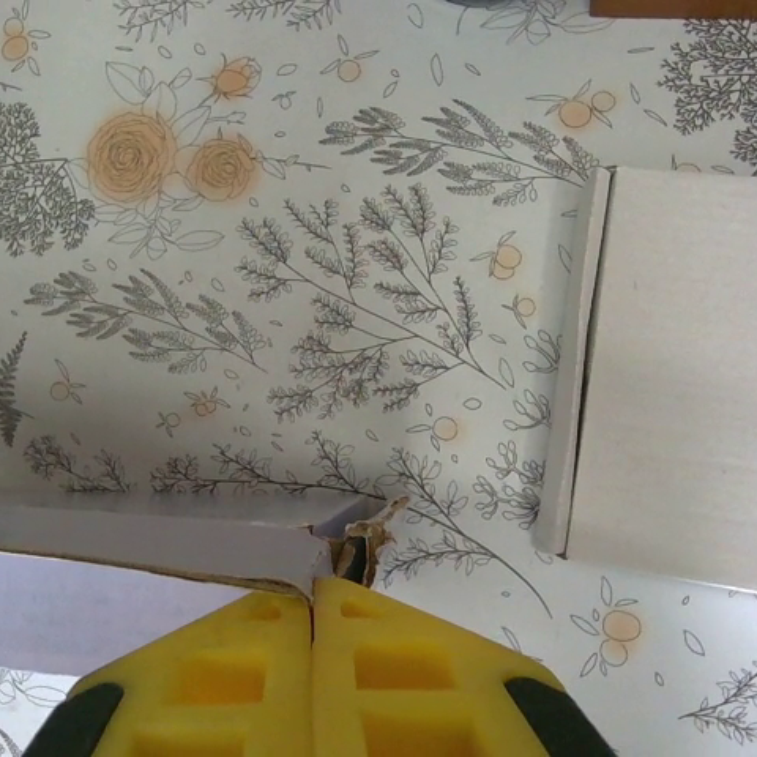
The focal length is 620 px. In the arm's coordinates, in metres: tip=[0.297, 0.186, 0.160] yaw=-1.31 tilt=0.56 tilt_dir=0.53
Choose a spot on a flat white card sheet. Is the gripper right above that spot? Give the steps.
Flat white card sheet: at (693, 379)
Where the gripper would land: (370, 508)
Gap right in the image ≈ 0.104 m
Gap up in the image ≈ 0.042 m
Image right, in the arm's axes = (cos(yaw), sin(yaw)) = (cos(-1.31), sin(-1.31)) = (0.258, -0.966)
Image up, in the arm's axes = (-sin(yaw), cos(yaw)) = (0.966, 0.258)
Move = gap right × image right + gap up × image up = 0.104 × (0.258, -0.966) + 0.042 × (0.966, 0.258) = (0.067, -0.090) m
New position = tip + move = (0.297, 0.186) + (0.067, -0.090) = (0.364, 0.096) m
Length of the move = √(0.067² + (-0.090)²) = 0.112 m
Lined up (within 0.02 m)? 0.112 ≥ 0.02, so no
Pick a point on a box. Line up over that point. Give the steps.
Box: at (30, 576)
Where the gripper would land: (370, 508)
Gap right in the image ≈ -0.044 m
Gap up in the image ≈ 0.006 m (measured in the arm's xy plane; from this camera angle, the point appears below the landing spot)
Image right, in the arm's axes = (cos(yaw), sin(yaw)) = (cos(-1.31), sin(-1.31)) = (0.258, -0.966)
Image up, in the arm's axes = (-sin(yaw), cos(yaw)) = (0.966, 0.258)
Move = gap right × image right + gap up × image up = -0.044 × (0.258, -0.966) + 0.006 × (0.966, 0.258) = (-0.006, 0.044) m
New position = tip + move = (0.297, 0.186) + (-0.006, 0.044) = (0.291, 0.230) m
Length of the move = √((-0.006)² + 0.044²) = 0.044 m
Lined up before the move (within 0.02 m)? 0.044 ≥ 0.02, so no
